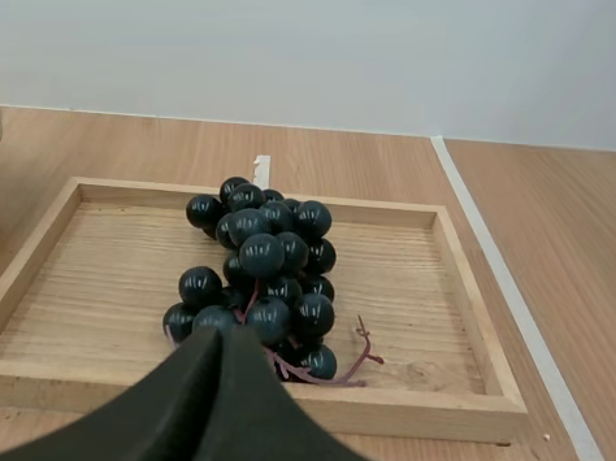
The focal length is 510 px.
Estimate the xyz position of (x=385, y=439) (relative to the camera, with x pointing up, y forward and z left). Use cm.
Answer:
(-9.6, 23.7, -3.5)

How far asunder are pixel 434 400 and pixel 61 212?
9.60 inches

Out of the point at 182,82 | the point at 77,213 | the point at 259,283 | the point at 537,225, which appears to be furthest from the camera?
the point at 182,82

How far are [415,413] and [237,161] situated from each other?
0.261m

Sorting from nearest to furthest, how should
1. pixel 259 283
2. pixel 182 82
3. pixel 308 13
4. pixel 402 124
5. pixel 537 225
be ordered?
pixel 259 283, pixel 537 225, pixel 308 13, pixel 182 82, pixel 402 124

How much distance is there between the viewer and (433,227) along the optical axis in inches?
13.86

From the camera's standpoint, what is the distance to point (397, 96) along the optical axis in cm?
46.5

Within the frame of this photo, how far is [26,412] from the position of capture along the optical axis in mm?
227

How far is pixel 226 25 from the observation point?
0.422 metres

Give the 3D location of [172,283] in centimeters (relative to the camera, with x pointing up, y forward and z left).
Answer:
(-3.1, 29.0, 7.9)

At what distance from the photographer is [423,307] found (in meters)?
0.297

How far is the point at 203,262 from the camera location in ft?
1.007

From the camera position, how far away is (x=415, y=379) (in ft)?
0.843

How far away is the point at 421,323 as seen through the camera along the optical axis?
28.7cm

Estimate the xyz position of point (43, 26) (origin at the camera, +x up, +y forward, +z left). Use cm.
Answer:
(17.7, 41.7, 23.0)

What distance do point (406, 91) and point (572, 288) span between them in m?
0.224

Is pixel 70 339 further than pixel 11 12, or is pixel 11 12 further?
pixel 11 12

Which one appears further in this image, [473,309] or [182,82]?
[182,82]

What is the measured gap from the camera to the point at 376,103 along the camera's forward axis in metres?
0.469

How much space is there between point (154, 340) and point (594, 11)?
0.432 m

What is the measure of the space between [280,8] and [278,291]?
278mm

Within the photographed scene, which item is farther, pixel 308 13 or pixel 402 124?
pixel 402 124

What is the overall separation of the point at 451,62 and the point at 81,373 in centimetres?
38.5
